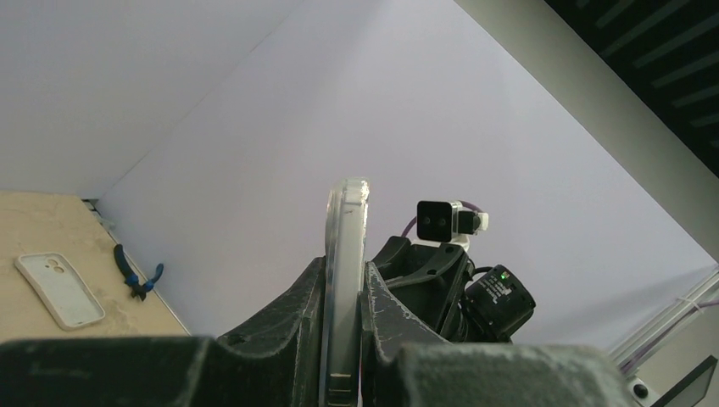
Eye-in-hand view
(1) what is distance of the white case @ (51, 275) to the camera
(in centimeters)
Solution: 61.1 centimeters
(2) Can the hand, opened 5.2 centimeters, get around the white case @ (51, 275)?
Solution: No
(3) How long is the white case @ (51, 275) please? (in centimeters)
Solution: 15.3 centimeters
